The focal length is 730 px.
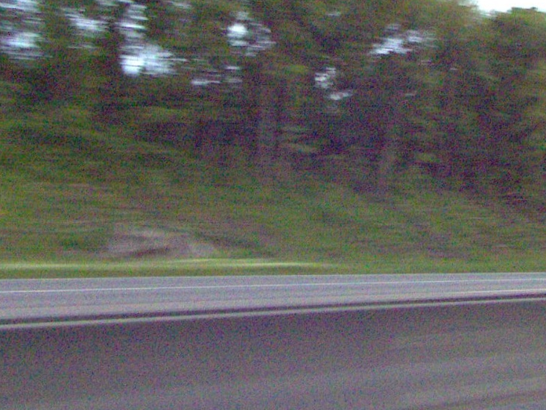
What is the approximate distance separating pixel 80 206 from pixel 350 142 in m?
26.6

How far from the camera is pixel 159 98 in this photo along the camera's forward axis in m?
62.6

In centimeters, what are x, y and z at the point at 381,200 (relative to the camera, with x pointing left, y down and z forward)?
(-986, -33, 6620)

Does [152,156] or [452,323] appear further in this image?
[152,156]

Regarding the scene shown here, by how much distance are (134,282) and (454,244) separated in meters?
43.8

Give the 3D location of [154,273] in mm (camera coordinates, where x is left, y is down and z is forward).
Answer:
(3851, 2164, 24285)

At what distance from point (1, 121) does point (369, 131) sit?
32890 millimetres

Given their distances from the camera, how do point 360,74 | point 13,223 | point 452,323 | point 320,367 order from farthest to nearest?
point 360,74
point 13,223
point 452,323
point 320,367

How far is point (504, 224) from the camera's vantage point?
68.7 m

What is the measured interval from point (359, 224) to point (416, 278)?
1388 inches

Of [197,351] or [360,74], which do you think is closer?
[197,351]

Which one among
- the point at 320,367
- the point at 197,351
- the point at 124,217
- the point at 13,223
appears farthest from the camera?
the point at 124,217

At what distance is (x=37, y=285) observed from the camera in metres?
19.2

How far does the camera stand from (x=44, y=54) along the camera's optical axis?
6177 centimetres

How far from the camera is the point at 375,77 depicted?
67.3 meters

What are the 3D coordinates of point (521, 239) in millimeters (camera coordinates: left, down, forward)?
(-22689, 3032, 65253)

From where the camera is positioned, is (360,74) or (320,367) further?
(360,74)

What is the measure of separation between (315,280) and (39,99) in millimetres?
49175

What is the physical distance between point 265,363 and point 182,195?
171 ft

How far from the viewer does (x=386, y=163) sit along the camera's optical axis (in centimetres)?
6791

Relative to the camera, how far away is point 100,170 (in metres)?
57.0

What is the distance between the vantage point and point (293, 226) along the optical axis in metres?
55.3

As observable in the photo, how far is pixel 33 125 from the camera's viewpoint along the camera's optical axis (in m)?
53.6
